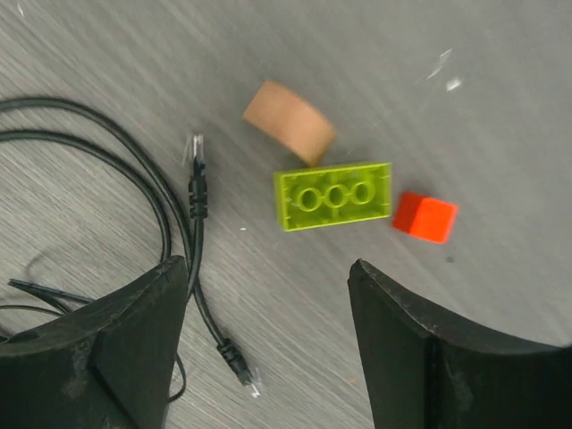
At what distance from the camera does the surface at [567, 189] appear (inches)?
Approximately 11.5 inches.
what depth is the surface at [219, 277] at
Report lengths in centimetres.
23.4 centimetres, roughly.
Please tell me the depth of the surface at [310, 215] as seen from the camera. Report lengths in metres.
Its depth is about 0.223 metres.
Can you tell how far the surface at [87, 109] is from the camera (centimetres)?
Looks like 19.3 centimetres.
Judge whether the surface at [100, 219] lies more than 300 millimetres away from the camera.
No
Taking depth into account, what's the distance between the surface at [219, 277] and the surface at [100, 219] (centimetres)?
Roughly 7.5 centimetres in a straight line.
